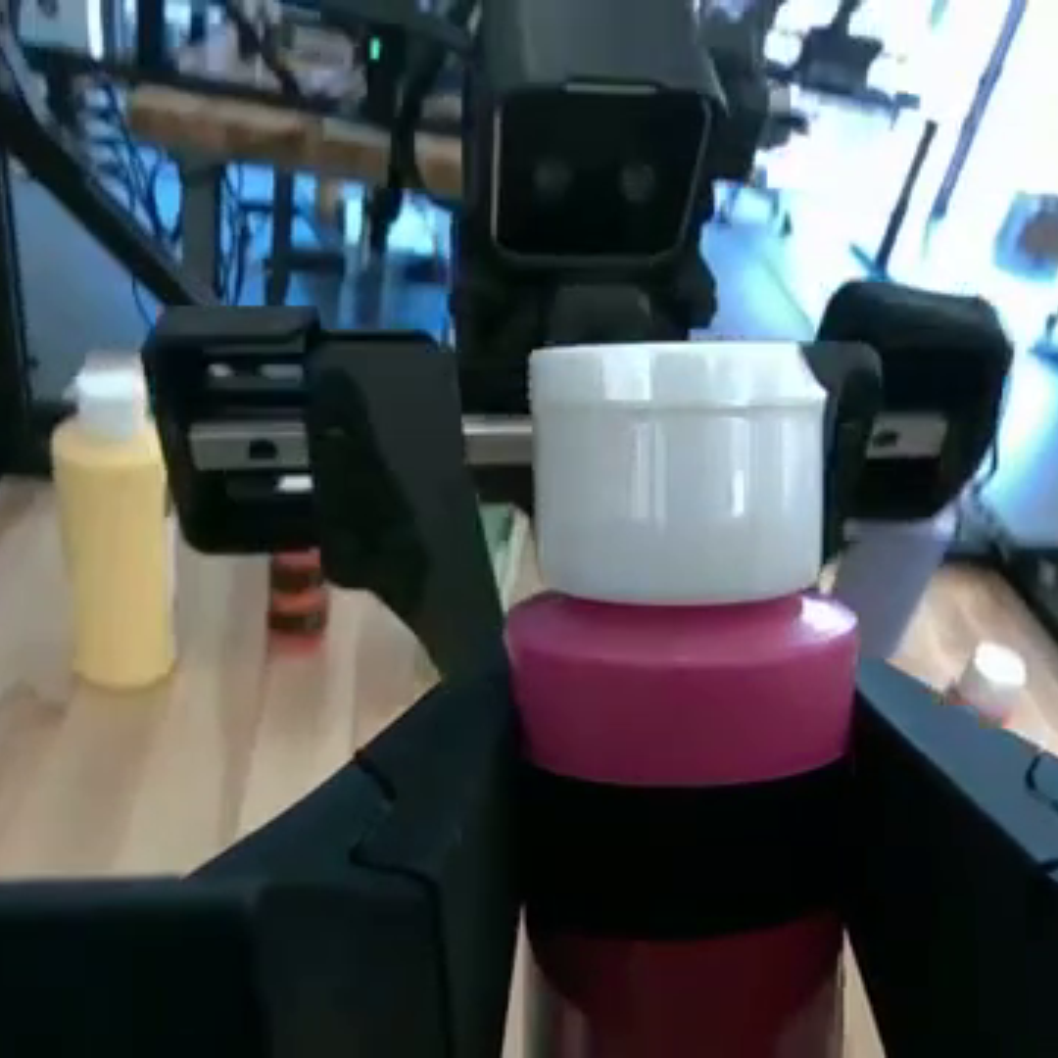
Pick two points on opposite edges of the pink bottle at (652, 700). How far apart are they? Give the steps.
Real span: about 2.9 cm
Opposite edges: (518, 700), (850, 700)
Apparent span = 850 - 518 = 332 px
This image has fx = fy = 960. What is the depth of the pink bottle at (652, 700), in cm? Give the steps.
Distance from the camera = focal length * real span / apparent span = 960 * 2.9 / 332 = 8.4 cm
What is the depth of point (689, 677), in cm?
7.7
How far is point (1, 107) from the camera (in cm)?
48.9
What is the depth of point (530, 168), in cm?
19.4
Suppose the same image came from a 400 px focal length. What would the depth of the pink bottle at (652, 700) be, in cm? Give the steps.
Distance from the camera = focal length * real span / apparent span = 400 * 2.9 / 332 = 3.5 cm
